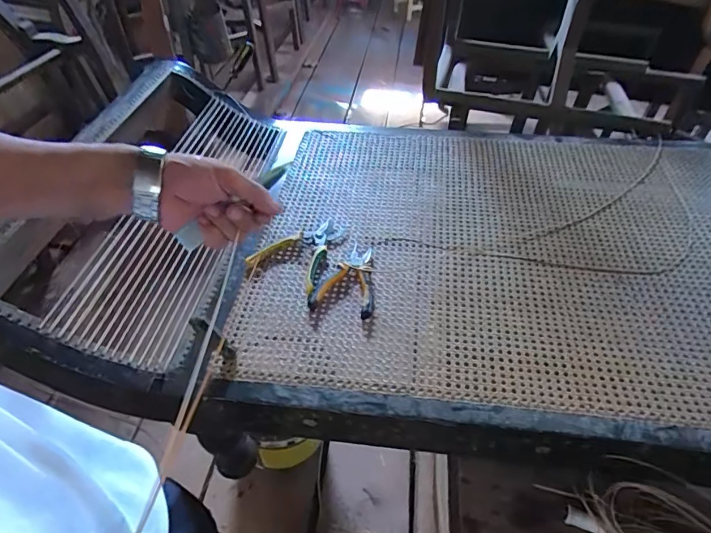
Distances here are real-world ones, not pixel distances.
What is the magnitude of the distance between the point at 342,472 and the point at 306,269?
0.737m

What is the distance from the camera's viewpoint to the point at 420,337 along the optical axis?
2.266ft

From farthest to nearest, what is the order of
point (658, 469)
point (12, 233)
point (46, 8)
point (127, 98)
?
point (46, 8), point (127, 98), point (12, 233), point (658, 469)

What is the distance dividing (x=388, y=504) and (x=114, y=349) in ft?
2.797

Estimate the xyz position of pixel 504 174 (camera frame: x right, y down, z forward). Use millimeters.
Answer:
(325, -201, 996)

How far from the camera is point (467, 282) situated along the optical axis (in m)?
0.765

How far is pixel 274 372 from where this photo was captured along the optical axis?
0.654 metres

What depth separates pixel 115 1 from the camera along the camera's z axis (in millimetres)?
2319

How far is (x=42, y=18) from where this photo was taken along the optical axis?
6.919ft

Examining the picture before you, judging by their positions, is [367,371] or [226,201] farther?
[367,371]

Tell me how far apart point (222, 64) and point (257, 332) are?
1764 millimetres

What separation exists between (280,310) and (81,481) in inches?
15.52

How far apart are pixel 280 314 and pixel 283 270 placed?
9.6 cm

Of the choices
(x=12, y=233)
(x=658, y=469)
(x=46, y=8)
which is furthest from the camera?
(x=46, y=8)

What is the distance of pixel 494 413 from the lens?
23.65 inches

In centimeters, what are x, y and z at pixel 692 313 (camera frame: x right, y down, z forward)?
(52.8, 7.3, 71.3)

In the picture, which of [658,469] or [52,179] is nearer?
[52,179]

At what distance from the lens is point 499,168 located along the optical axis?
1.008 metres

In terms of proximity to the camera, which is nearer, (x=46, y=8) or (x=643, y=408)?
(x=643, y=408)

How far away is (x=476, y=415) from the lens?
598 millimetres

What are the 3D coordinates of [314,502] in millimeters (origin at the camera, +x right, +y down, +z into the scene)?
(-109, 629, 1211)

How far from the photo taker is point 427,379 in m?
0.637

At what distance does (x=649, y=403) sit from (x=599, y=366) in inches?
2.88
